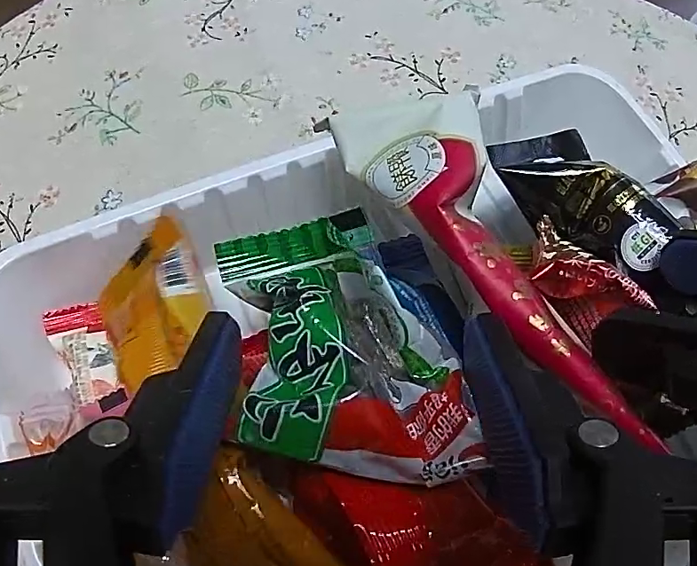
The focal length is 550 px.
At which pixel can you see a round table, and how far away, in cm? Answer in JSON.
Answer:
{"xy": [227, 11], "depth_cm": 24.0}

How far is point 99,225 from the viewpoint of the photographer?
6.46 inches

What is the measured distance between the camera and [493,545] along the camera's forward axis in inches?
4.38

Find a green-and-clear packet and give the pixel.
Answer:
(325,339)

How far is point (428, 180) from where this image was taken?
14.0 cm

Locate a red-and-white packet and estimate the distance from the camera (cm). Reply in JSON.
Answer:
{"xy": [423, 436], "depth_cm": 12.1}

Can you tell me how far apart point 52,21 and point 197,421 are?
252 mm

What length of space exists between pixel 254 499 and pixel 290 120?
0.154m

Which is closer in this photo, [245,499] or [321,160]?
[245,499]

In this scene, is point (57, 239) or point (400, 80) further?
point (400, 80)

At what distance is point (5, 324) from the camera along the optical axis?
6.03 inches

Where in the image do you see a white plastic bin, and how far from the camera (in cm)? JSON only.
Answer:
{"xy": [14, 277], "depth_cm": 15.7}

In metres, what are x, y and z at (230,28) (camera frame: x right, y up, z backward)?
(-0.057, 0.119, -0.236)

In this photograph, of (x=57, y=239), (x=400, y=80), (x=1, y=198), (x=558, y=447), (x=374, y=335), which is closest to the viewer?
(x=558, y=447)

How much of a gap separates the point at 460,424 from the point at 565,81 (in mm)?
157

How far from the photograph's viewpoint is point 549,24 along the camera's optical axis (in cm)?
25.5

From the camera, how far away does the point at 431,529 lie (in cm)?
11.2

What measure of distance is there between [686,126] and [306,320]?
0.732 feet

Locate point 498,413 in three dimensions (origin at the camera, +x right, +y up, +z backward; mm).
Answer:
(26, -24, -92)

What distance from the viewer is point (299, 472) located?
11.9cm

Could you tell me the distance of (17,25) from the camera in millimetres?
234
